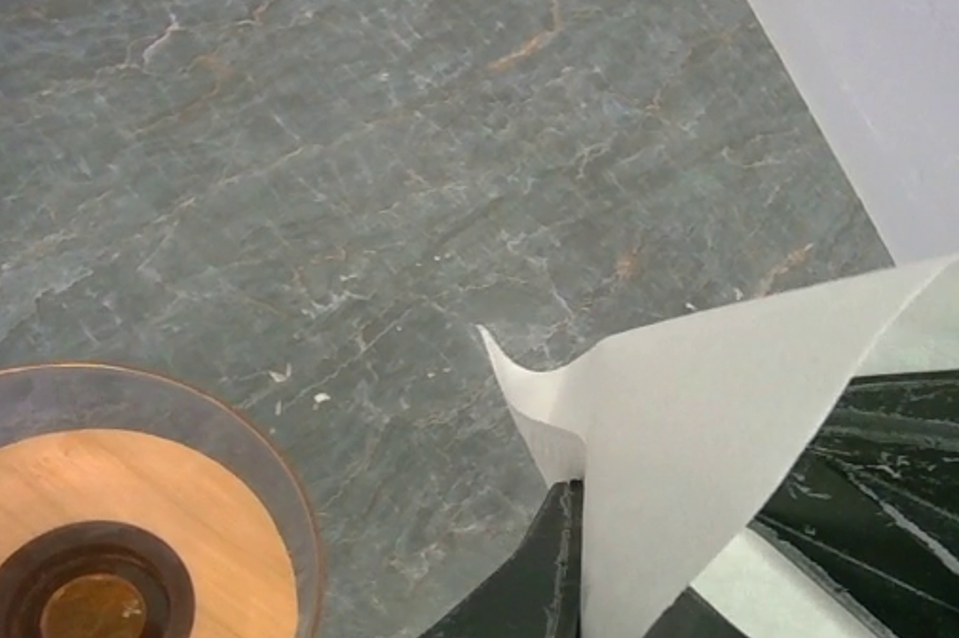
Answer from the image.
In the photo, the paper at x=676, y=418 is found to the right of the gripper.
